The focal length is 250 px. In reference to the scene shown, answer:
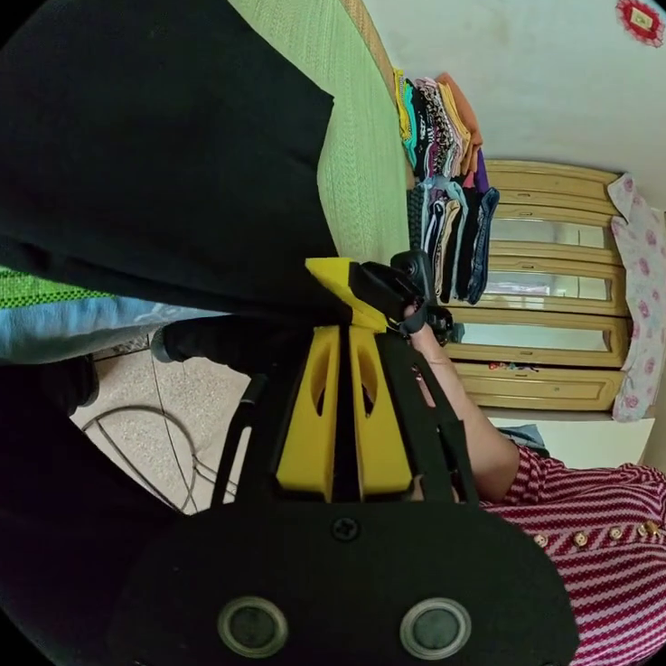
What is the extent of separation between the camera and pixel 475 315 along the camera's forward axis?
160.2 centimetres

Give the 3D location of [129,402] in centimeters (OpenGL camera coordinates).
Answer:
(-47.4, -15.7, -46.5)

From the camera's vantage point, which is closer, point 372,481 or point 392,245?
point 372,481

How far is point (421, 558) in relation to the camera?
3.9 centimetres

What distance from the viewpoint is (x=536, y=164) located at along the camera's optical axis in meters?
1.158

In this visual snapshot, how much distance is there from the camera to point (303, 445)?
0.233 feet

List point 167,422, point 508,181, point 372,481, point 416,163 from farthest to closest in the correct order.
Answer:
point 508,181 → point 416,163 → point 167,422 → point 372,481

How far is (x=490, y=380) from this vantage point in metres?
1.608

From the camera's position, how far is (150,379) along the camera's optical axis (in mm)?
520

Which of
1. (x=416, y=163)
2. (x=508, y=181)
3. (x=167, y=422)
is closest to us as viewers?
(x=167, y=422)

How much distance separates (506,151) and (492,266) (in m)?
0.816

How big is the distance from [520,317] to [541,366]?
38.4 centimetres

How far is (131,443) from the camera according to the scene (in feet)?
1.500

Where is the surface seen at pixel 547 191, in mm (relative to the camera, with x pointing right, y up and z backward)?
(1425, 970, -1168)

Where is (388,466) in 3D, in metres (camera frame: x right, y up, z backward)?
(0.015, -0.037, -0.064)

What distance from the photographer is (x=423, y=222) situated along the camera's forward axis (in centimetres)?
79.3

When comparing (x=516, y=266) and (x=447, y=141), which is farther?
(x=516, y=266)

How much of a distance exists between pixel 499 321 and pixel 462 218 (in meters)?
1.129

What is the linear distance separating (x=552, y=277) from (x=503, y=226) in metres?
0.498

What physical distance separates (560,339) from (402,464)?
2.028 meters

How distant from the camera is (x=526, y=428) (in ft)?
3.239

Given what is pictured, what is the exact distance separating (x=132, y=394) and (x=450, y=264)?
1.000 metres

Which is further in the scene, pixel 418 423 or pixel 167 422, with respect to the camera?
pixel 167 422
